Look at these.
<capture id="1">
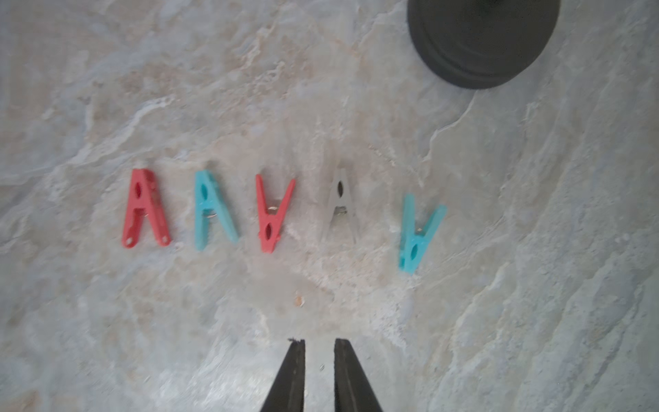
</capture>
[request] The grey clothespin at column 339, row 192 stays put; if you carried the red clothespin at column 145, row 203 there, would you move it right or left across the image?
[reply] right
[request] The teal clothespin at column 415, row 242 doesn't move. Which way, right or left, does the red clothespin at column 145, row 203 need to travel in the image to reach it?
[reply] right
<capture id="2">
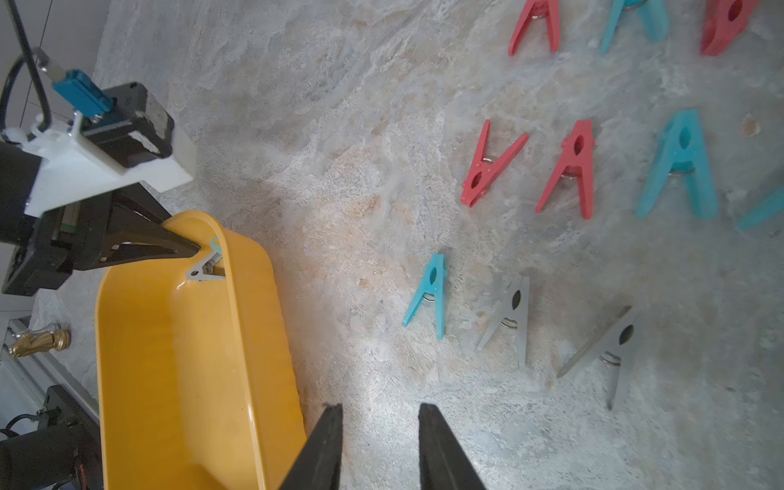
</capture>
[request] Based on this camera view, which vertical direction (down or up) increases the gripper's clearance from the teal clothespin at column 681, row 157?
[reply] down
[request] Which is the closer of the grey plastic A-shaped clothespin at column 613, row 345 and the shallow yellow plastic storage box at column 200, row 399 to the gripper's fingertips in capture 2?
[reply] grey plastic A-shaped clothespin
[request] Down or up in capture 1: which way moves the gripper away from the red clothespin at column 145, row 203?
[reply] down
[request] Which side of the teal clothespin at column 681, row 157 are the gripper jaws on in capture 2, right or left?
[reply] left
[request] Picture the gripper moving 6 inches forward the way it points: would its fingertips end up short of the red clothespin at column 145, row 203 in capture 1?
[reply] Nope.
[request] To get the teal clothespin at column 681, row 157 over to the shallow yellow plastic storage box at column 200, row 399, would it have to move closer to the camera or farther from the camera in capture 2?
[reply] farther
